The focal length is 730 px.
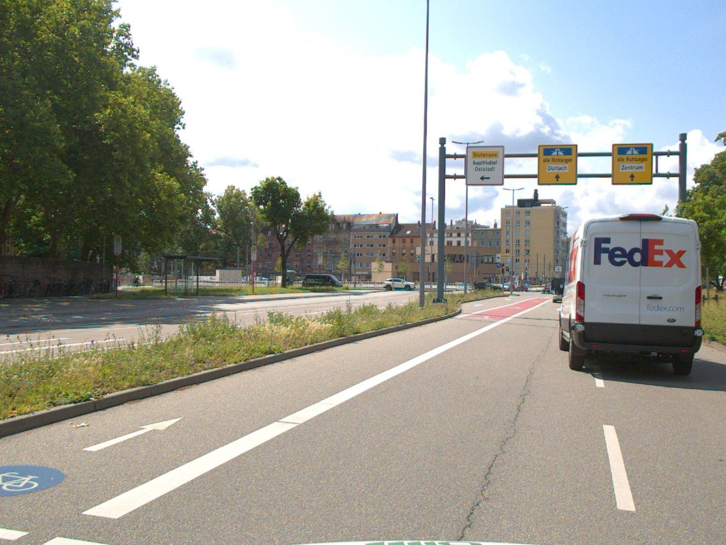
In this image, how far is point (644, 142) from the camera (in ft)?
106

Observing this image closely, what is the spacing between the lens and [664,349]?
11152mm

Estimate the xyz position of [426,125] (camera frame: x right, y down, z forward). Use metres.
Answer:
(2.56, -5.62, 29.39)

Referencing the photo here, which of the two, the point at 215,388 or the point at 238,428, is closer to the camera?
the point at 238,428

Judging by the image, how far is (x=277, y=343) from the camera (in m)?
12.8

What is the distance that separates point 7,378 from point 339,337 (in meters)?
7.99

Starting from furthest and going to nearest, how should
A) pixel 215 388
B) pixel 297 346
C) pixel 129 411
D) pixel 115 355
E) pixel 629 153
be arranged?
pixel 629 153 > pixel 297 346 > pixel 115 355 > pixel 215 388 > pixel 129 411

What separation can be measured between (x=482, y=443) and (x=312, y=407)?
7.06 ft

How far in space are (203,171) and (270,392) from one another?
60971mm

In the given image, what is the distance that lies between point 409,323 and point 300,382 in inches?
456

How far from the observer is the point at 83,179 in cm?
3585

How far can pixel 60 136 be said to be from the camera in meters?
32.7

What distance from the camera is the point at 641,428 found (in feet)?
24.7

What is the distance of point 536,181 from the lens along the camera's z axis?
33114mm

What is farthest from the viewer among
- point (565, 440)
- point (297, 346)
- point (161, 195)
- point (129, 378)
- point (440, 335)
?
point (161, 195)

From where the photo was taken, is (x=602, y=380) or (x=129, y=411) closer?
(x=129, y=411)

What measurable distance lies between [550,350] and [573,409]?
7.44 m

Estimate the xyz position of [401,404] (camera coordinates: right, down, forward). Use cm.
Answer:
(44, 145, 845)

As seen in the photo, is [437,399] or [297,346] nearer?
[437,399]

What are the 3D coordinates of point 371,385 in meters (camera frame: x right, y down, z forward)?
(0.12, 1.44, 9.84)

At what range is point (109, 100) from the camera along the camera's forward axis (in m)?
37.2

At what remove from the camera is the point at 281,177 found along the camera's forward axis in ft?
246

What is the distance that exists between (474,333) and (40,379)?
520 inches
